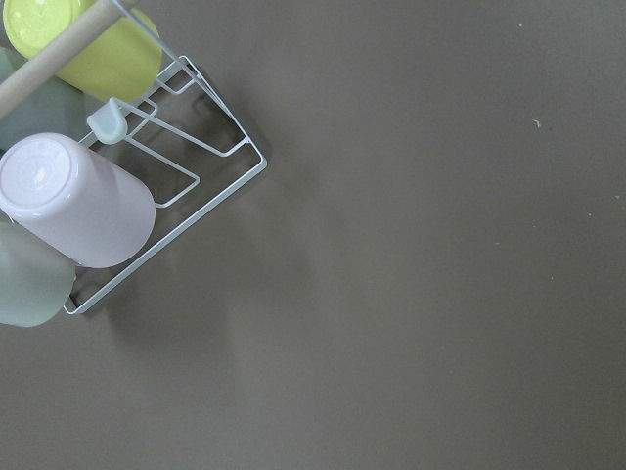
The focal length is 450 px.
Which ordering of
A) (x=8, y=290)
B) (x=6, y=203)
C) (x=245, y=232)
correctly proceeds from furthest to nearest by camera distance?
(x=245, y=232) → (x=8, y=290) → (x=6, y=203)

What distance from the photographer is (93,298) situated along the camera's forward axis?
1.353 ft

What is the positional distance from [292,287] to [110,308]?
0.173 meters

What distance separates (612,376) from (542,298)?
7.7cm

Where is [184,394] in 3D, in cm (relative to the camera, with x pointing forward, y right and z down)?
(40.0, -11.3, 13.7)

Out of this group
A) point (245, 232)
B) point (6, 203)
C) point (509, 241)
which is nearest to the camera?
point (6, 203)

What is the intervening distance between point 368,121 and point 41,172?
0.833 feet

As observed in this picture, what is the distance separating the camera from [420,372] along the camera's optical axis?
0.370m

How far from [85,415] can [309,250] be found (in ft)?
0.834

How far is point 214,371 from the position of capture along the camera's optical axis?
0.397 meters

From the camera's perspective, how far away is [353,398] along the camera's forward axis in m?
0.376

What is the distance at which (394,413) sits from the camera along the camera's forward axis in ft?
1.213

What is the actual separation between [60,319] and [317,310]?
0.801ft

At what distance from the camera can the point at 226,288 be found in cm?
40.3

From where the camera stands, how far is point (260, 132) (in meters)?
0.413

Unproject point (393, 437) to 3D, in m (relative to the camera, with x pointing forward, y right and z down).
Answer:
(0.368, 0.065, 0.161)

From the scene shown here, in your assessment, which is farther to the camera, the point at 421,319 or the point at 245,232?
the point at 245,232

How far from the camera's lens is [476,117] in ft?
1.257

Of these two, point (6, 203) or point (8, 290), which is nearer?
point (6, 203)

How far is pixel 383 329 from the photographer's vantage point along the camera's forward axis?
378 millimetres

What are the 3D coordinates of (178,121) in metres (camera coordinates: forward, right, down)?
(0.425, -0.126, -0.108)

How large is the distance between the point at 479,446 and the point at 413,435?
51 mm

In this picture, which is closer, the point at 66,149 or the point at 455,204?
the point at 66,149
